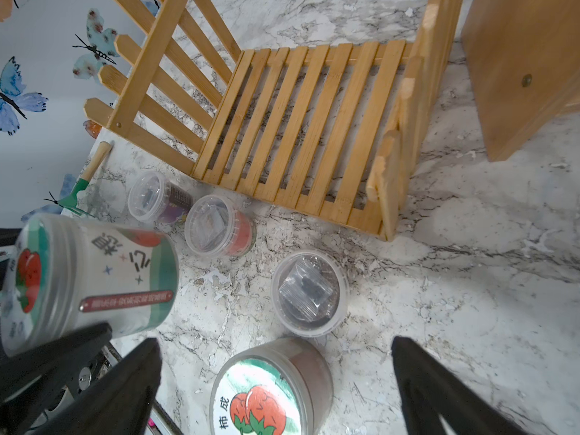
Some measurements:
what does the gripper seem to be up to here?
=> it looks like it's sorting or moving containers around near the wooden rack.
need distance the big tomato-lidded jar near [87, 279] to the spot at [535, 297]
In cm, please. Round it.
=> Approximately 33 centimeters
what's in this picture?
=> a robot gripper's view of a marble-patterned surface with a slatted wooden rack, a few small clear tubs and two bigger containers with red fruit on them.
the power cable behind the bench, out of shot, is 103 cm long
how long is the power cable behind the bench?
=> the power cable is 103 cm long.
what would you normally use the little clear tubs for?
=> storing small things
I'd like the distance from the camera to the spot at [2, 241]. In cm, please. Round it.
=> Approximately 15 centimeters
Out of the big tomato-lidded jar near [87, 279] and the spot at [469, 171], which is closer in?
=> The big tomato-lidded jar near [87, 279]
